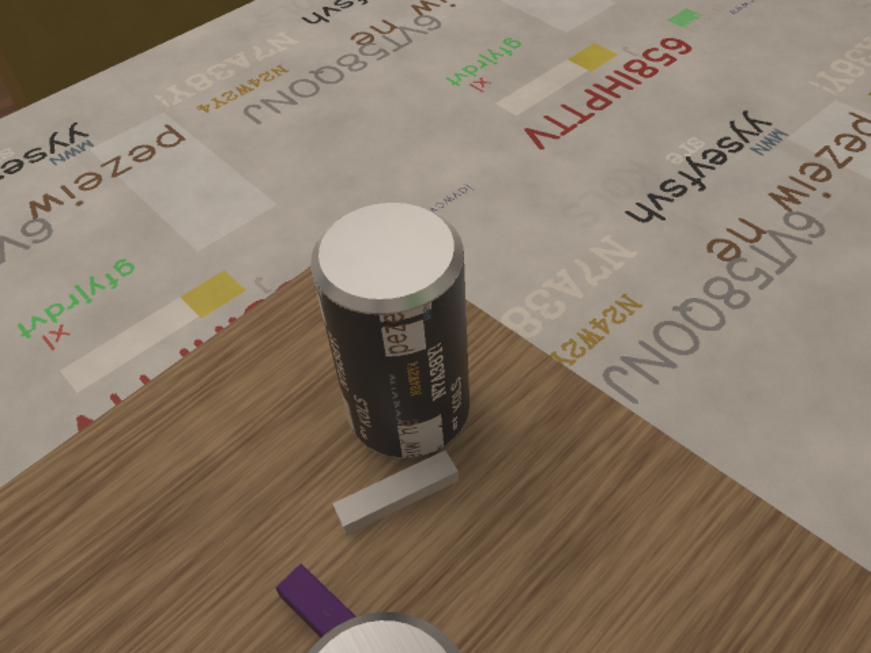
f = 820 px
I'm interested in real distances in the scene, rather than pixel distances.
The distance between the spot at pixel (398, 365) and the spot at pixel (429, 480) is 7.6 centimeters.
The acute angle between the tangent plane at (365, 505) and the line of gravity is 89 deg.
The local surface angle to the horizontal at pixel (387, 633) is 0 deg.
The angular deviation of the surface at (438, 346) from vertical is 0 deg.
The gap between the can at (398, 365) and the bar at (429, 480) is 0.5 centimeters.
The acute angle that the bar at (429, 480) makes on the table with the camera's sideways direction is 27 deg.
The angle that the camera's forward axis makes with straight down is 40 deg.
